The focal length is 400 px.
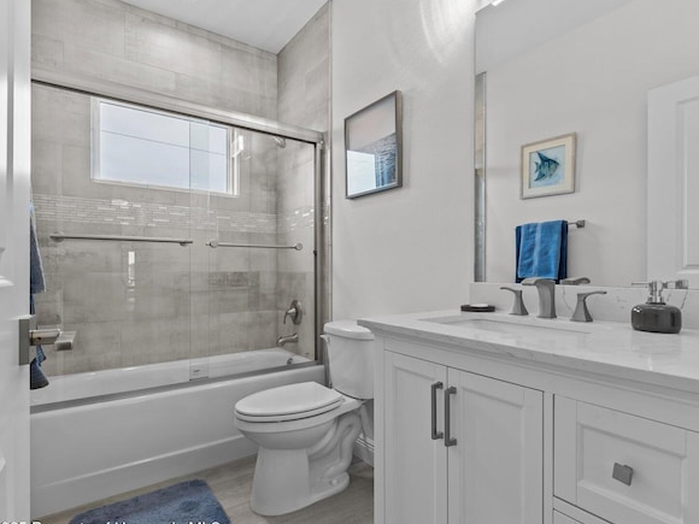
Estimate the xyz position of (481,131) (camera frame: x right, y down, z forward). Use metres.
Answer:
(0.52, -0.51, 1.54)

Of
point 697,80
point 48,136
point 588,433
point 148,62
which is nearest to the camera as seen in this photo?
point 588,433

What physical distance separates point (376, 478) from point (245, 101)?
276 cm

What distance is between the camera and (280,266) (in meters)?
2.68

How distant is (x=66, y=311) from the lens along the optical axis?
7.42 feet

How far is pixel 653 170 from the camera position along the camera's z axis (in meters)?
1.07

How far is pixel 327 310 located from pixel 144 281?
1.10 m

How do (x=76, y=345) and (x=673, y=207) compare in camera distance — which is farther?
(x=76, y=345)

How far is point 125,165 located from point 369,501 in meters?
2.29

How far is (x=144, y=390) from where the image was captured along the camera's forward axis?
79.0 inches

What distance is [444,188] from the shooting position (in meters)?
1.72

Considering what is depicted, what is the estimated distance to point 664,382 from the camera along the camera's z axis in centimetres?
58

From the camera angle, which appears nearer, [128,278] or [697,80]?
[697,80]

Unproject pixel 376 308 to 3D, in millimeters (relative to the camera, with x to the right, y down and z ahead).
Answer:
(147, 252, 2115)

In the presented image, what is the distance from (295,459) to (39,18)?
2781 mm

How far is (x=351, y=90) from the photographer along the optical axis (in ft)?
7.69

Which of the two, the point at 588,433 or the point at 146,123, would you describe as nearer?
the point at 588,433

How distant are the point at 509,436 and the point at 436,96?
56.6 inches

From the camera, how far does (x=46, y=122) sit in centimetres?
220

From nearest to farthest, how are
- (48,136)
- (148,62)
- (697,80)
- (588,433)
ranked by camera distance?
(588,433) → (697,80) → (48,136) → (148,62)

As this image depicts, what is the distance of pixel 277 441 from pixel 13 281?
4.17 ft

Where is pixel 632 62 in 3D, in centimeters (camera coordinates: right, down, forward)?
(82, -58, 112)

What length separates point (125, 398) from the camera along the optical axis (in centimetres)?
193
